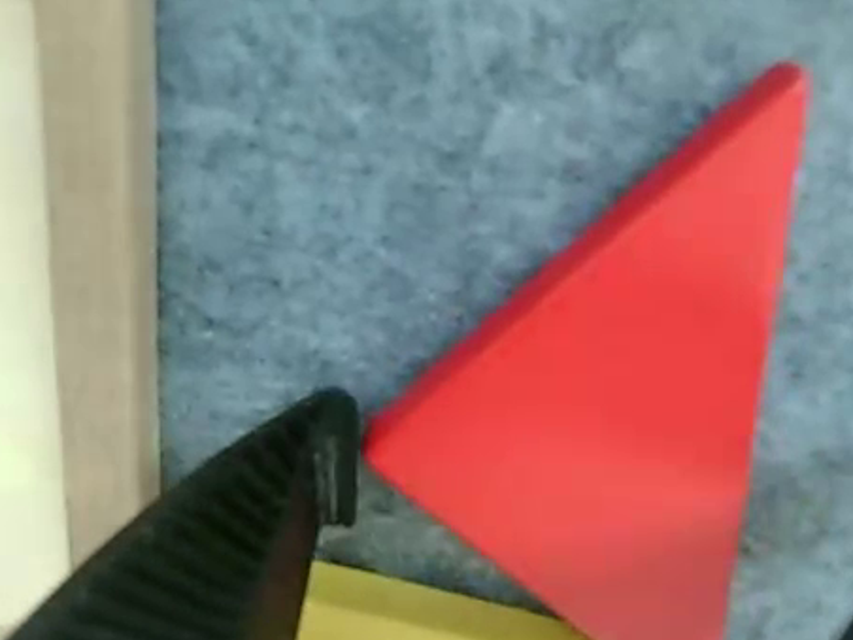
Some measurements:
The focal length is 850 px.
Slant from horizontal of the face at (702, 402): 3 degrees
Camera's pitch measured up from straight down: 29 degrees
